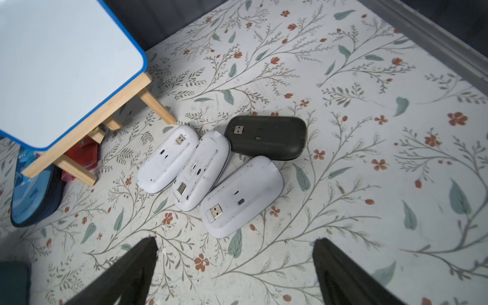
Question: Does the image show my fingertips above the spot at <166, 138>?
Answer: No.

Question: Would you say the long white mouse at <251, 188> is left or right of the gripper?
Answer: Looks like right.

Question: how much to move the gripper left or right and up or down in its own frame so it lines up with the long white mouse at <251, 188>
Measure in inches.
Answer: You'd move 0.7 inches right and 1.7 inches down.

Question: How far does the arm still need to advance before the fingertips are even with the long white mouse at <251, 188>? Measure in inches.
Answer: I'd say 4.0 inches.

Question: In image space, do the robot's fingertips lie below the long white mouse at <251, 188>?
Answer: Yes.

